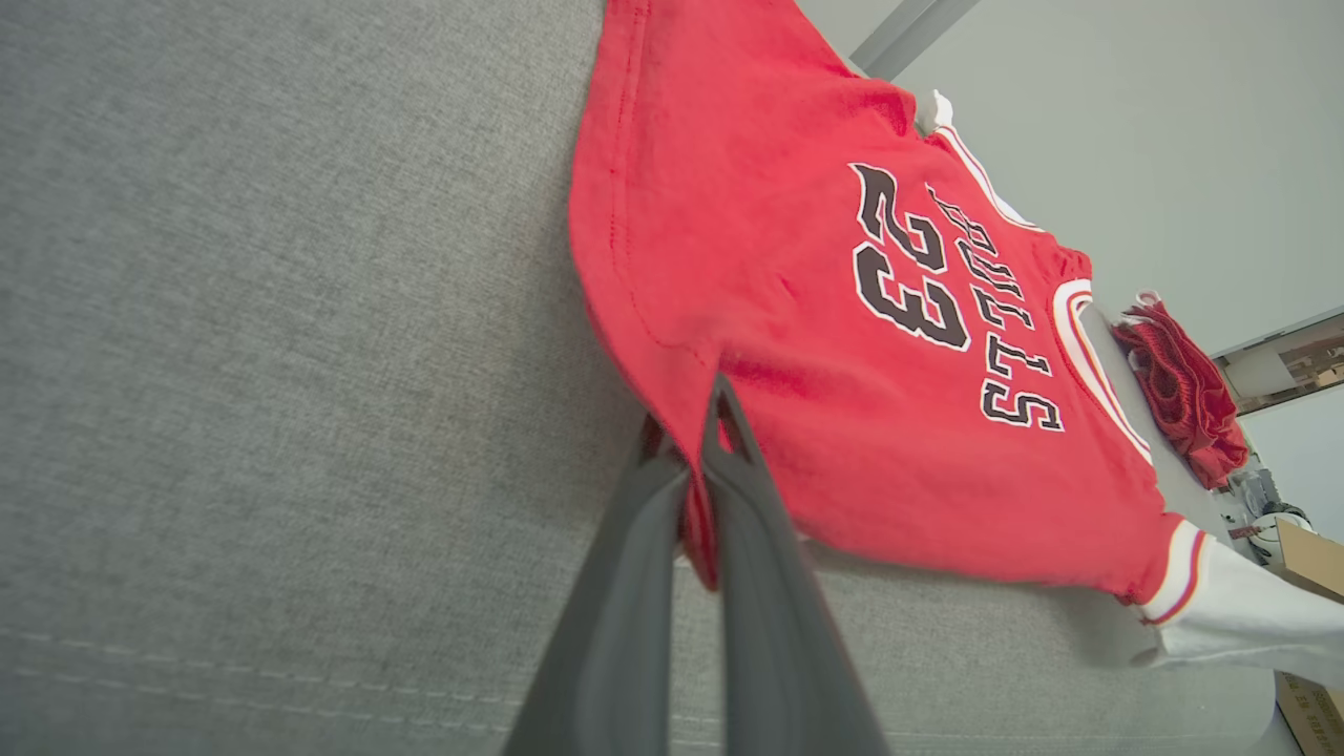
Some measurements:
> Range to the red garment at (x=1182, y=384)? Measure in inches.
17.4 inches
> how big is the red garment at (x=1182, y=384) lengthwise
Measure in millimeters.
183 millimeters
